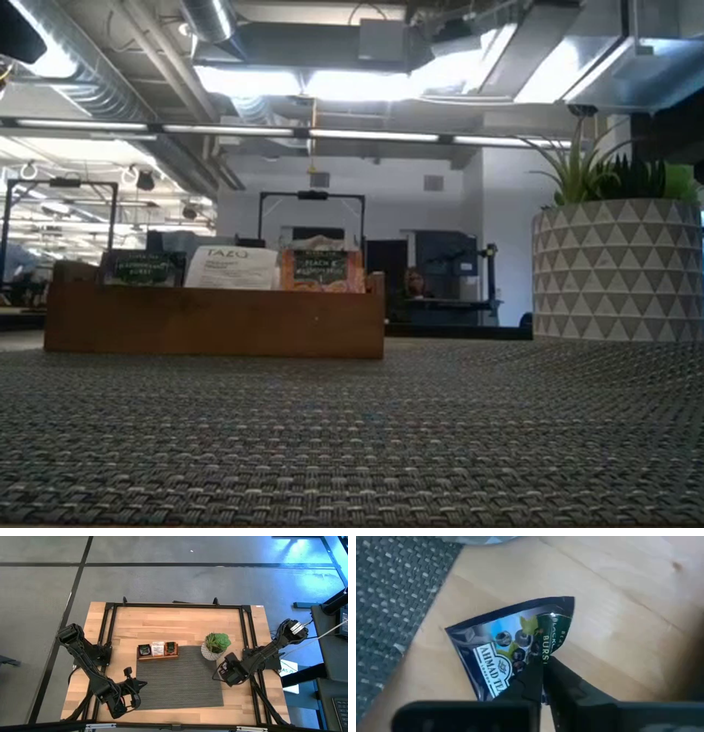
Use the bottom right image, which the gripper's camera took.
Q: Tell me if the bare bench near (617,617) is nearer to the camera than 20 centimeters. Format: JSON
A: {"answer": true}
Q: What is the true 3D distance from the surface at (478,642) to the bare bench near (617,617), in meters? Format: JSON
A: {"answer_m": 0.087}
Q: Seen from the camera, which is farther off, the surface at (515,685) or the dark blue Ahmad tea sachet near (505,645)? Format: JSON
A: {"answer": "dark blue Ahmad tea sachet near (505,645)"}
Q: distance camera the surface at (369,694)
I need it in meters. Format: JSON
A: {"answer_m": 0.097}
